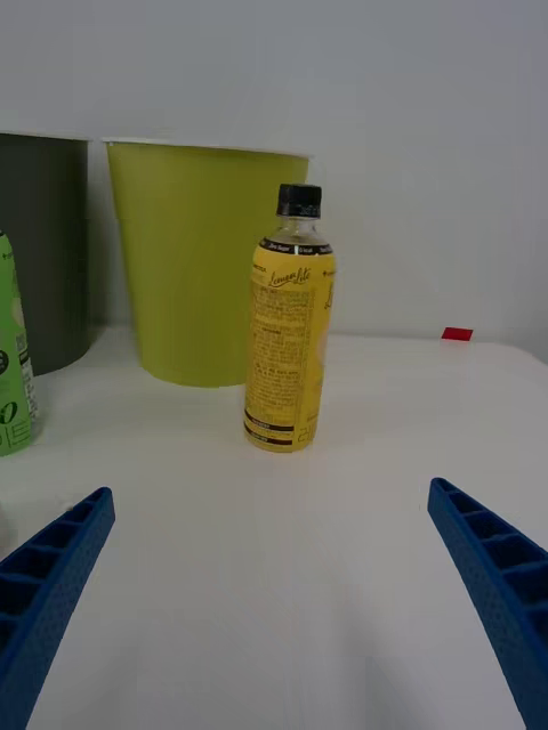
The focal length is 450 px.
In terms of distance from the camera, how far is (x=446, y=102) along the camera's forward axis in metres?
0.52

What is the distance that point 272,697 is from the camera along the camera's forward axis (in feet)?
0.66

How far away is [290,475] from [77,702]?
193mm

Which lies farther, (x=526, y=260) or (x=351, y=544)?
(x=526, y=260)

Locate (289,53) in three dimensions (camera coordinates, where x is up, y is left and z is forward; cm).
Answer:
(34.5, -1.9, 48.8)

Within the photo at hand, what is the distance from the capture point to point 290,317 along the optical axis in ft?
1.04

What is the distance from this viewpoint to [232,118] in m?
0.51

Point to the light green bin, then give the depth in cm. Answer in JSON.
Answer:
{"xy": [201, 264], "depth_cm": 40.4}

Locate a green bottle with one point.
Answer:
(13, 365)

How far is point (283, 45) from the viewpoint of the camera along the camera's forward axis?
48.4cm

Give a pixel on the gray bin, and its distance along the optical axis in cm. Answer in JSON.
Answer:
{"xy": [40, 264], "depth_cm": 41.7}

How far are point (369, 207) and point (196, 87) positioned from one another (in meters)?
0.25

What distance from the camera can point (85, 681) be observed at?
0.660ft

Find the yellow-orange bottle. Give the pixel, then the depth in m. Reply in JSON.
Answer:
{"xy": [289, 325], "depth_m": 0.320}

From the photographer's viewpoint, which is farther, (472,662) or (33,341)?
(33,341)

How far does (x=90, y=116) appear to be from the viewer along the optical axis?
1.636ft

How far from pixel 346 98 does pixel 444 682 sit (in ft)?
1.80

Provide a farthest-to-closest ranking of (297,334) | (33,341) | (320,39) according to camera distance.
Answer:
(320,39) > (33,341) > (297,334)

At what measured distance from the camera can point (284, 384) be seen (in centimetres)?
33.9

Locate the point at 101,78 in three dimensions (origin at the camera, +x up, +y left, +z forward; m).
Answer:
(0.314, 0.187, 0.483)

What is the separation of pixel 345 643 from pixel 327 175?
0.50 metres
